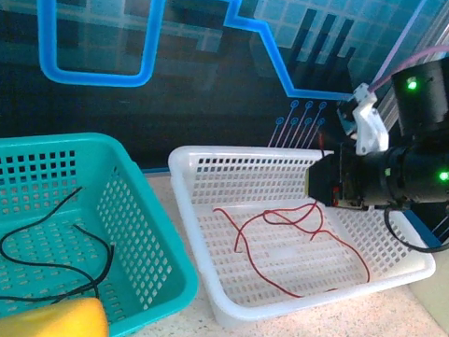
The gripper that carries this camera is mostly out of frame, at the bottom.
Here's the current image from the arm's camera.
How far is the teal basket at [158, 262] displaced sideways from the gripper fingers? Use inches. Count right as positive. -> -5.4
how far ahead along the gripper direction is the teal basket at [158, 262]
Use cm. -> 24.5
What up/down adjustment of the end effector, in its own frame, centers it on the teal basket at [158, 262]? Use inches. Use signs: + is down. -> 7.1
